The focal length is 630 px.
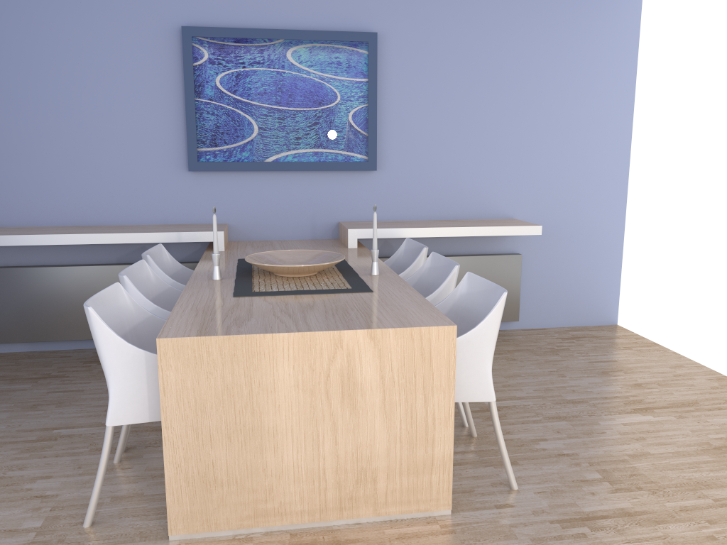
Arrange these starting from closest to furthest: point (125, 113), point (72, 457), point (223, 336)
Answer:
point (223, 336) → point (72, 457) → point (125, 113)

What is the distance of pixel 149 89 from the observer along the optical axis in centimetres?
405

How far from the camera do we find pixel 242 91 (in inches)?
161

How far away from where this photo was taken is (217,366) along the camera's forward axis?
6.79 feet

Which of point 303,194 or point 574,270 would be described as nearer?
point 303,194

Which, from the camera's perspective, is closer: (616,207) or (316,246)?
(316,246)

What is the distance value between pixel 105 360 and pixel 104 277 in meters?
2.14

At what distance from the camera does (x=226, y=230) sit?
4.19 meters

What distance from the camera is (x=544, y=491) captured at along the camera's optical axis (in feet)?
8.11

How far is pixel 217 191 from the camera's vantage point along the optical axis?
4236 mm

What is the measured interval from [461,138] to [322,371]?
2769mm

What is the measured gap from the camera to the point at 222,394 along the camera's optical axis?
2.09m

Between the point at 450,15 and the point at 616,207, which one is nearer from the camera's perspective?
the point at 450,15

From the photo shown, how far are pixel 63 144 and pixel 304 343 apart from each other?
110 inches

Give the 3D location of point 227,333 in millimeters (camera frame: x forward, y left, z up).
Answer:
(2076, 448, -202)

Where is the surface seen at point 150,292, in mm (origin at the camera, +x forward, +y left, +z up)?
(3114, 1055, -100)

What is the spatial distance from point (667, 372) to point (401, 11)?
2.87 metres

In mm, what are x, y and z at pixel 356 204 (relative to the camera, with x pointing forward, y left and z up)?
(4404, 52, 479)

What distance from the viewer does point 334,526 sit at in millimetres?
2239

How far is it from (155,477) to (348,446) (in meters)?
0.92

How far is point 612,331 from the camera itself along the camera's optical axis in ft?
15.5

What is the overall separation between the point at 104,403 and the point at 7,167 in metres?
1.76

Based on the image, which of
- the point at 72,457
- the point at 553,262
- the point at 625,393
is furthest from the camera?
the point at 553,262
